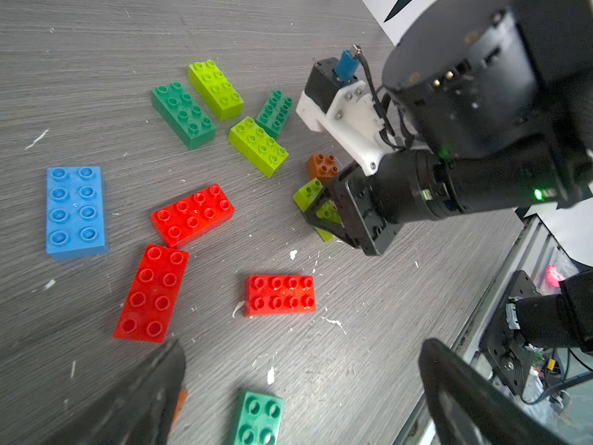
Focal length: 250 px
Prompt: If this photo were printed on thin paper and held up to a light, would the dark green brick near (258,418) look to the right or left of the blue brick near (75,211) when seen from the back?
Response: Left

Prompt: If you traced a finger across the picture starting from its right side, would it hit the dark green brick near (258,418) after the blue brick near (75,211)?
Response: No

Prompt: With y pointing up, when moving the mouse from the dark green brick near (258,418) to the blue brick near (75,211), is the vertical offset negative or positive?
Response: Positive

